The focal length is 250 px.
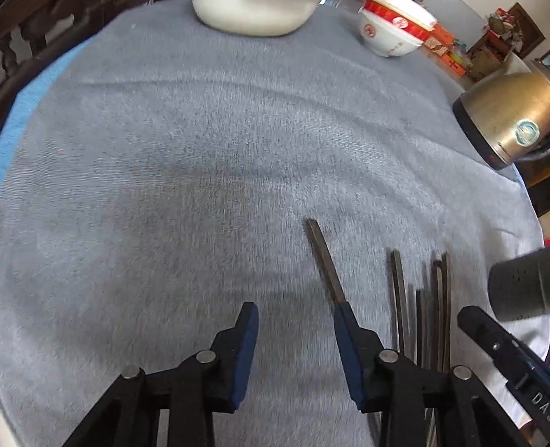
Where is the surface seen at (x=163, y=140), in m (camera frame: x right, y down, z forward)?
(-0.080, -0.060, 0.162)

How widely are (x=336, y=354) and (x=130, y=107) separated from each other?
235mm

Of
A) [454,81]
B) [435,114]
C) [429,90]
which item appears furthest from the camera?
[454,81]

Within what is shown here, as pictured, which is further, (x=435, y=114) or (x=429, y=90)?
(x=429, y=90)

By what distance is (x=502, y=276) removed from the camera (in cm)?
18.8

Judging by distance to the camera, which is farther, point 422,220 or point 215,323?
point 422,220

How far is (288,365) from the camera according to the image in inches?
5.06

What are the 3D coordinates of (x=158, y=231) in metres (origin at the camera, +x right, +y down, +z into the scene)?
(-0.069, 0.004, 0.139)

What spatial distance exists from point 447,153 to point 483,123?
13.3 centimetres

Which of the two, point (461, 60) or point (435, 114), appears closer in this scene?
point (435, 114)

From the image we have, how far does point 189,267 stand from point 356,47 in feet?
1.260

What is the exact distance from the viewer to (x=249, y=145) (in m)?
0.179

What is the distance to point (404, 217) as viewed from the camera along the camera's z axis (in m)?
0.194

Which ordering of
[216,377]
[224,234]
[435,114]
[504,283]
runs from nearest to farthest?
[216,377]
[224,234]
[504,283]
[435,114]

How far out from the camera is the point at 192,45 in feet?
0.702

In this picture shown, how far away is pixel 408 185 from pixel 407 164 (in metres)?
0.027

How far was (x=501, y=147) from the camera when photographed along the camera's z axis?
272mm

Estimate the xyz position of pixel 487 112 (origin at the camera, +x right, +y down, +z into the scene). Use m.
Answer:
(0.328, -0.188, 0.268)

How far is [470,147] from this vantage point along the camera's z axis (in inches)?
12.02

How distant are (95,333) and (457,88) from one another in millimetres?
727

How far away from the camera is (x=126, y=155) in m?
0.151

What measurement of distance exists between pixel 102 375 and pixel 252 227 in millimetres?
129

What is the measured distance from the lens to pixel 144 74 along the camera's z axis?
0.182 m
